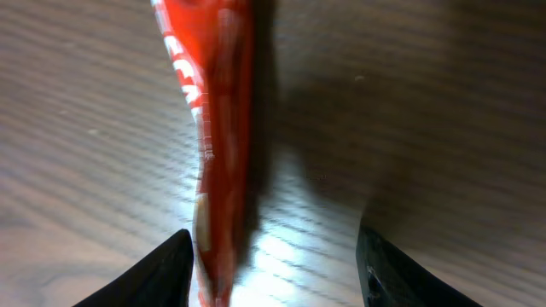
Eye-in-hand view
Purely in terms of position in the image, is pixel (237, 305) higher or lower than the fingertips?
lower
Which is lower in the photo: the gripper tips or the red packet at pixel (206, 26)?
the gripper tips
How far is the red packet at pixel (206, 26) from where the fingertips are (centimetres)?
7.3 centimetres
